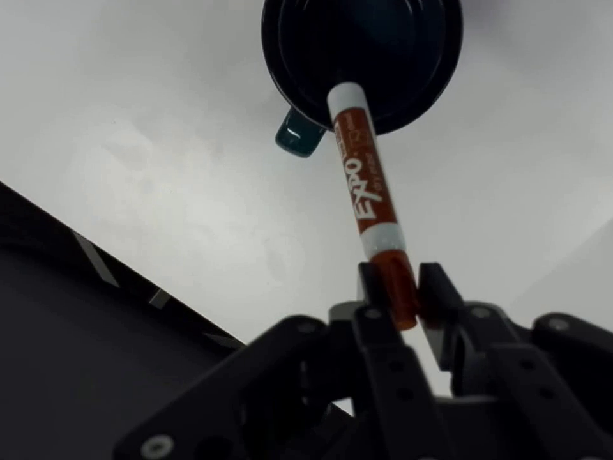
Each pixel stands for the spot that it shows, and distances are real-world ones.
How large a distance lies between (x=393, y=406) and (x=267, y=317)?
0.351 metres

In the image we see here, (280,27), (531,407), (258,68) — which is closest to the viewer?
(531,407)

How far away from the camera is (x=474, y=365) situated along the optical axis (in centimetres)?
10.7

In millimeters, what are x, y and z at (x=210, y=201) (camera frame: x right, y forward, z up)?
(-78, 384, 23)

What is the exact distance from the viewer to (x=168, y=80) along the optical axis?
346mm

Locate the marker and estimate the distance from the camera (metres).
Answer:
(365,167), 0.191 metres

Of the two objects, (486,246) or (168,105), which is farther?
(486,246)

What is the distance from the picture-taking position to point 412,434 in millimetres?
76

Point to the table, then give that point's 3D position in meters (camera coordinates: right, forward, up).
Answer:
(175, 210), at (-0.108, 0.390, 0.016)

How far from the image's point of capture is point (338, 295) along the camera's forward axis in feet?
1.360

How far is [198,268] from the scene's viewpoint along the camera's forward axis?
412mm

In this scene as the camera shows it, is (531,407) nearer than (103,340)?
Yes

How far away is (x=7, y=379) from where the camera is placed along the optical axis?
74.4cm

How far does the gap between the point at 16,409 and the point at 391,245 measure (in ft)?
2.683

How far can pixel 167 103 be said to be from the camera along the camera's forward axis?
0.353 meters

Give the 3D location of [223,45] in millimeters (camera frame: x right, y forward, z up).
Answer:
(-59, 333, 130)

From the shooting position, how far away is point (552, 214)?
1.221 feet

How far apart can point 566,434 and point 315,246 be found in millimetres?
323

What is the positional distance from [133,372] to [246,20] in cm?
59.8
